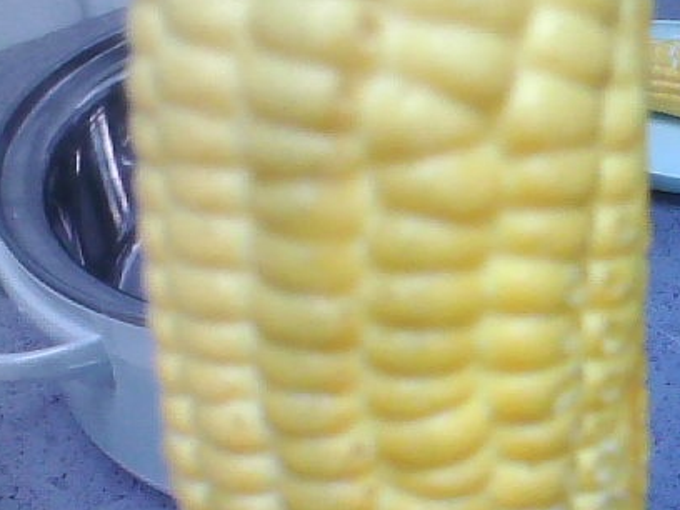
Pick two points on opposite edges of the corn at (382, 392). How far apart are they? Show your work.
Actual span ~ 4.5 cm
Edge pixels: (164, 392), (644, 392)
Span in pixels = 644 - 164 = 480 px
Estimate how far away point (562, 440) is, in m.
0.07
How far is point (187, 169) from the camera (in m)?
0.07
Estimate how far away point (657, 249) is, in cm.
49.4
